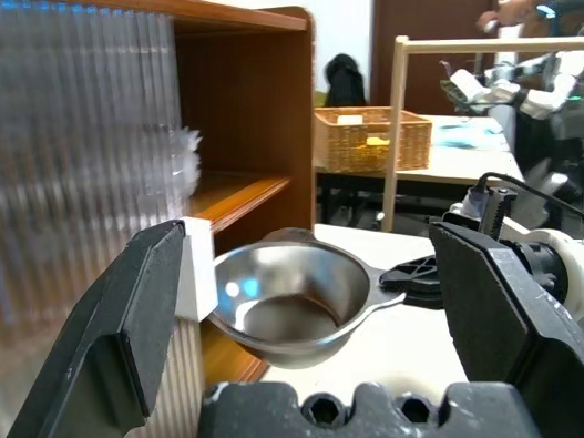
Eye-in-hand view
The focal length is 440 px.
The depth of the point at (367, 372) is 0.394 metres.
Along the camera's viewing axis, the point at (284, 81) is 0.466 metres out.
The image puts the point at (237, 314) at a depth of 0.356 metres.
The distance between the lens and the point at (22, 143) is 0.174 metres.
